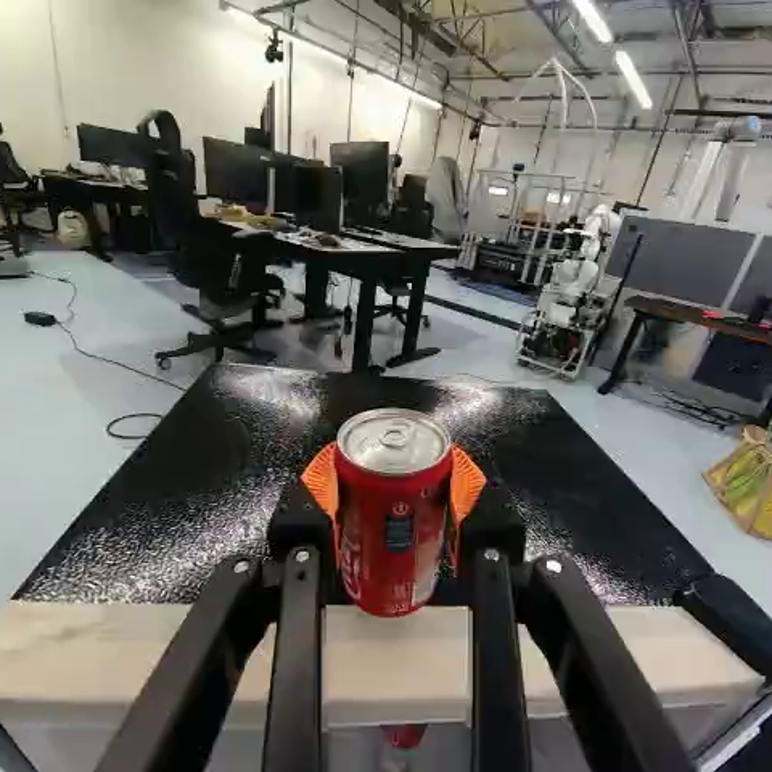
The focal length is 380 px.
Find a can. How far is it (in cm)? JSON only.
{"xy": [391, 457], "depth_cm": 17.6}
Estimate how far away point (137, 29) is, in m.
4.14
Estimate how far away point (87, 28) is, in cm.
387.6
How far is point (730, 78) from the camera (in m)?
5.59
